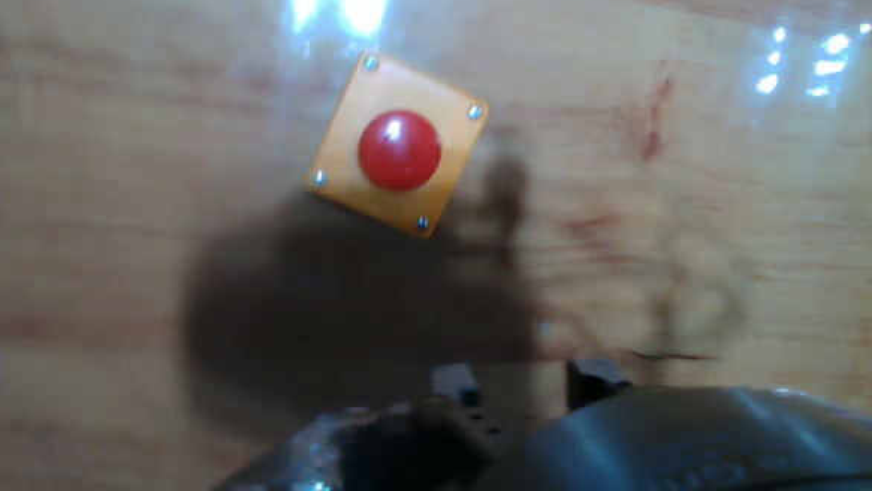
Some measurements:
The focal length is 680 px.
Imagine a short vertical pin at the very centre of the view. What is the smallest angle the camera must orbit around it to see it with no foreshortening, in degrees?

74

